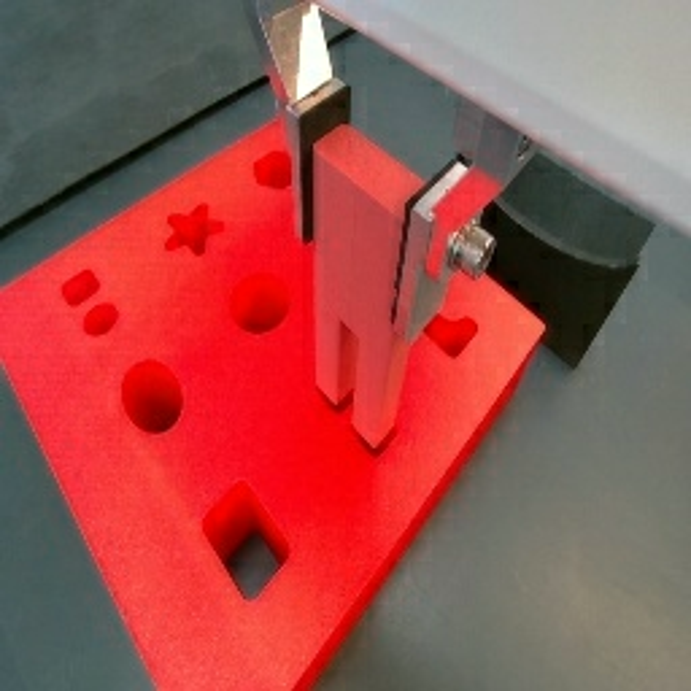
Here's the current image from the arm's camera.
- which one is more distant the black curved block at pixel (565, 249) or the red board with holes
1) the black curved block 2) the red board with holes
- 1) the black curved block
